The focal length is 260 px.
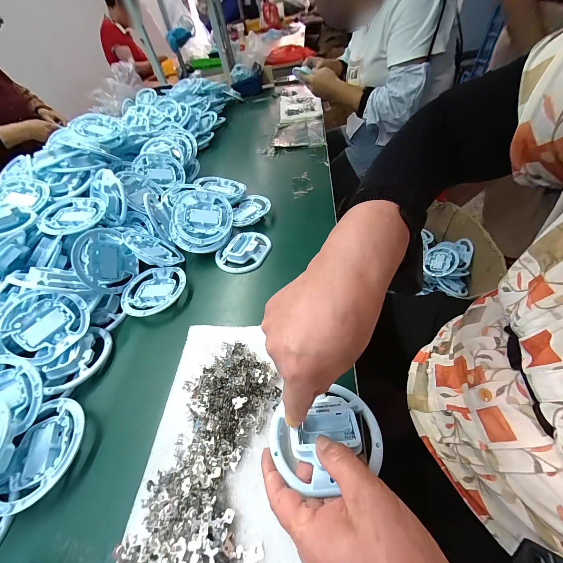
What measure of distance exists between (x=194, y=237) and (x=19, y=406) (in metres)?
0.321

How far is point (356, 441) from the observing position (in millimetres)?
227

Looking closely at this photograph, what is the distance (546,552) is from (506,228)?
139.1 cm

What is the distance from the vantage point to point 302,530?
17.4cm

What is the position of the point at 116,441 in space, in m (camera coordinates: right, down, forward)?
(-0.194, 0.189, 0.304)

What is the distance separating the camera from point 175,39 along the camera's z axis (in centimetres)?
156.6

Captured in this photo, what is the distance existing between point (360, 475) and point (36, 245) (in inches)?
23.05

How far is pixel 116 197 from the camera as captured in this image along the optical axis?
0.487m

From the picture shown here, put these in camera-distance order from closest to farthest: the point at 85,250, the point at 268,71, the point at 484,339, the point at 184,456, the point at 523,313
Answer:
1. the point at 523,313
2. the point at 184,456
3. the point at 484,339
4. the point at 85,250
5. the point at 268,71

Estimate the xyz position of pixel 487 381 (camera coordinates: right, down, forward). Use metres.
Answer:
(0.218, 0.105, 0.273)

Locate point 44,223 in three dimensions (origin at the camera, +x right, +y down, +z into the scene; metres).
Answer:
(-0.413, -0.101, 0.448)

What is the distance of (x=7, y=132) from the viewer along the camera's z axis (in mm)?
1033

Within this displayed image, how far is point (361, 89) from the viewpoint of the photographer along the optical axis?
754 millimetres

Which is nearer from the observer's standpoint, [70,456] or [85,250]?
[70,456]

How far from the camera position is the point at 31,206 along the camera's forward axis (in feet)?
1.588

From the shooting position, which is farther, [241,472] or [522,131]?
[241,472]

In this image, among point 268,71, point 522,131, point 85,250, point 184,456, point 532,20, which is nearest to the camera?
point 522,131

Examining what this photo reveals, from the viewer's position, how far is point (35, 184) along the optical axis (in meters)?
0.504

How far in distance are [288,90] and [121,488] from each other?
52.99 inches

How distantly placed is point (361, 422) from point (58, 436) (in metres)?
0.349

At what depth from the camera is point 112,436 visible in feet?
1.010

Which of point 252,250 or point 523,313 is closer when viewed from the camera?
point 523,313

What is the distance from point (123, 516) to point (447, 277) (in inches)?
38.32
